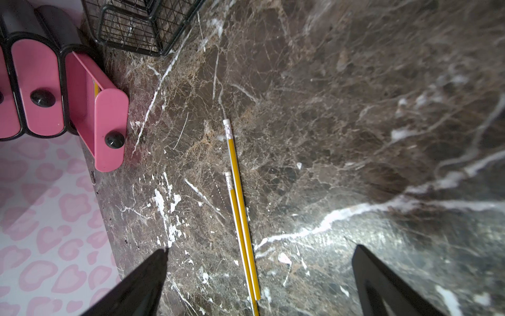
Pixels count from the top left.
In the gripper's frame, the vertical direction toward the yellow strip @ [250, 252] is down.
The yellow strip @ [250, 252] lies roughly 4 inches from the fingertips.
